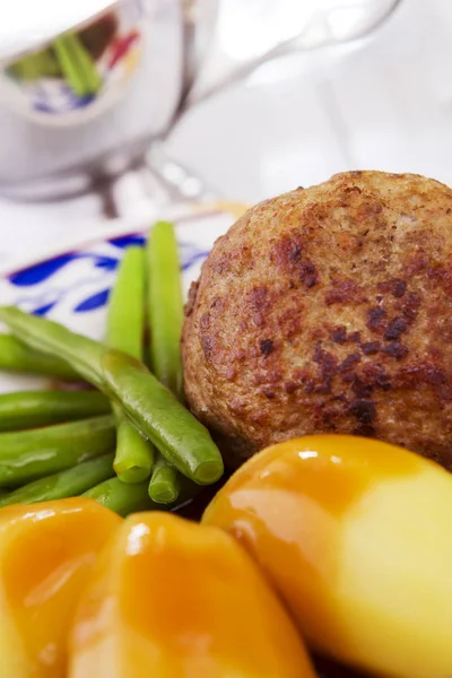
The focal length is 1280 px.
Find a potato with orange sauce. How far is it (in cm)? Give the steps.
Location: (182, 609)
Edges: (87, 591), (297, 634)
Apparent size = sqrt((297 - 87)^2 + (634 - 591)^2) = 214 px
Real size ≈ 4.0 cm
Distance = focal length * real size / apparent size = 1280 * 4.0 / 214 = 23.9 cm
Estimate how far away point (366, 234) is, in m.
0.281
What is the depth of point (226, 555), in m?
0.246
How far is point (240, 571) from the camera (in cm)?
24.4
